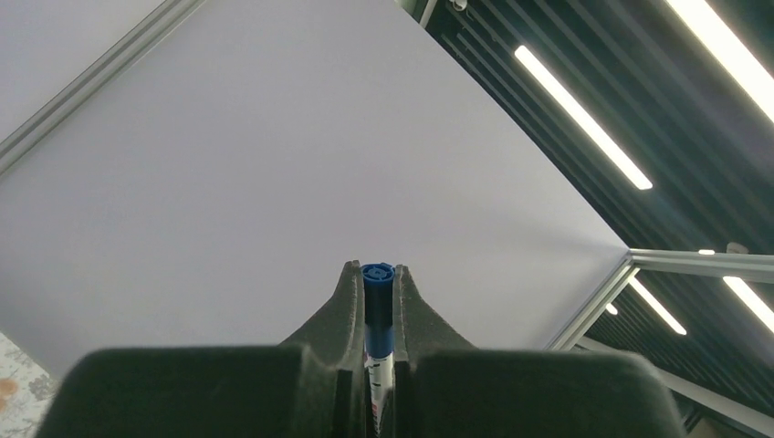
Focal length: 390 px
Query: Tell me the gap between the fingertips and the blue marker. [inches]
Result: 0.8 inches
